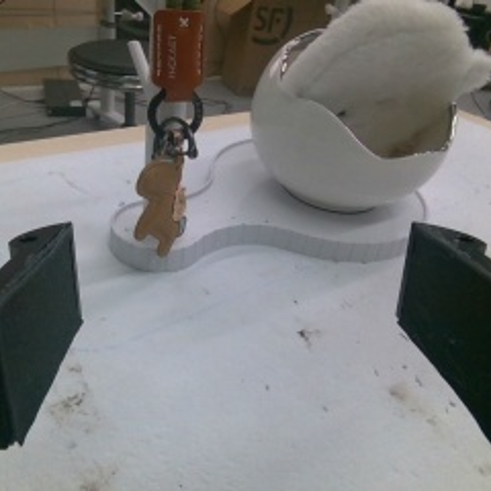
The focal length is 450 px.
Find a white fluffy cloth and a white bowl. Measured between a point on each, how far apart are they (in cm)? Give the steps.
White fluffy cloth: pixel (391, 64), depth ≈ 24.4 cm
White bowl: pixel (314, 154), depth ≈ 27.2 cm
Offset in the image plane ≈ 5.7 cm
Depth offset = 27.2 - 24.4 = 2.8 cm
Distance = √(offset in the image plane² + depth offset²) = √(5.7² + 2.8²) = 6.4 cm
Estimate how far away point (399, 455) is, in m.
0.18
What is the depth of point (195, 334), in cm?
22.4
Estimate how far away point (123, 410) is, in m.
0.18
